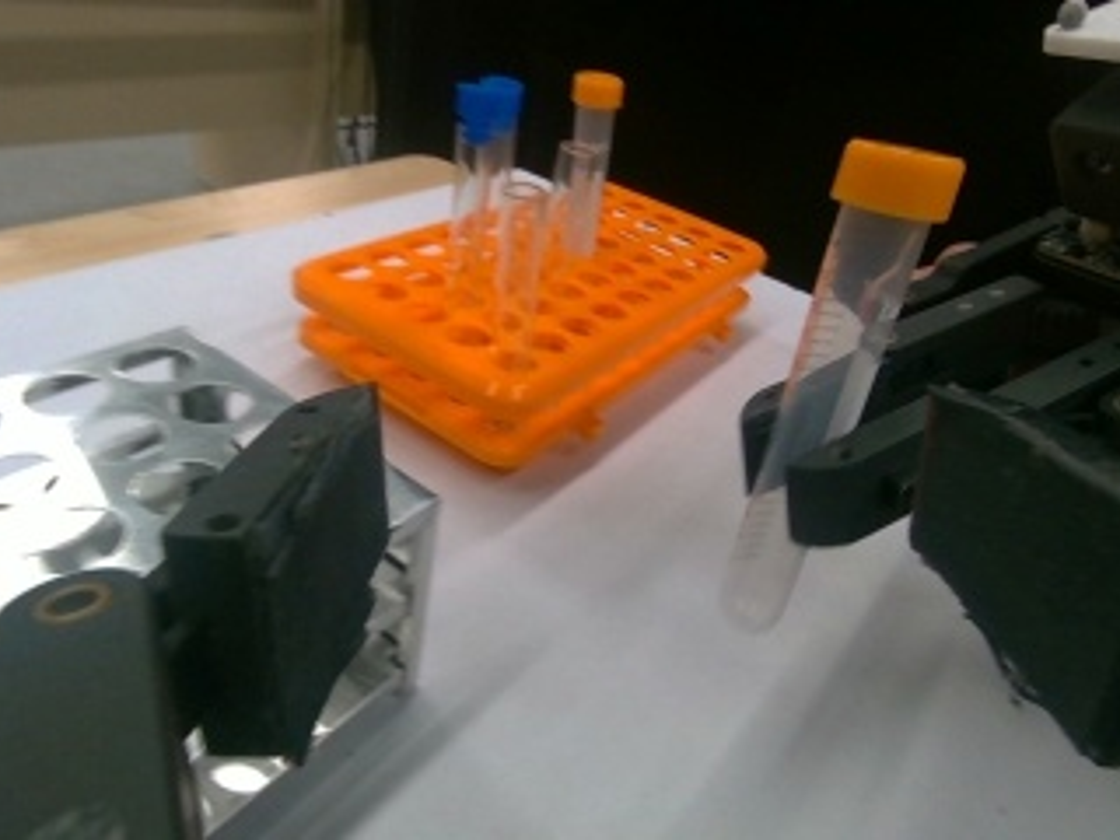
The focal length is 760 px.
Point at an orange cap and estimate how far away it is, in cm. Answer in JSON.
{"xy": [897, 180], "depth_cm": 13.6}
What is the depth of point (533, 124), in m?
1.354
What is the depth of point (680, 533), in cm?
30.0
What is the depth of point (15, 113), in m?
1.332
